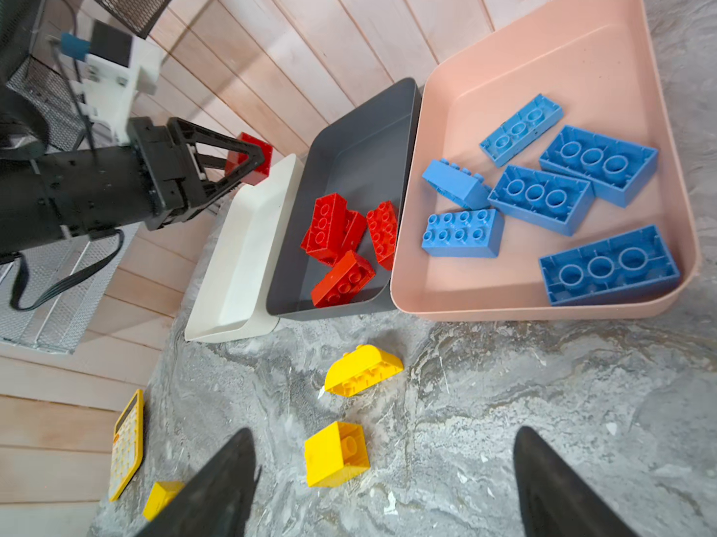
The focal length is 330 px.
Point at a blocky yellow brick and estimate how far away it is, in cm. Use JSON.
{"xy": [335, 450], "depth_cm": 24.9}
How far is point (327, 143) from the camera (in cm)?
49.2
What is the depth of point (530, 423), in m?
0.204
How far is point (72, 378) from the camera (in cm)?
59.5
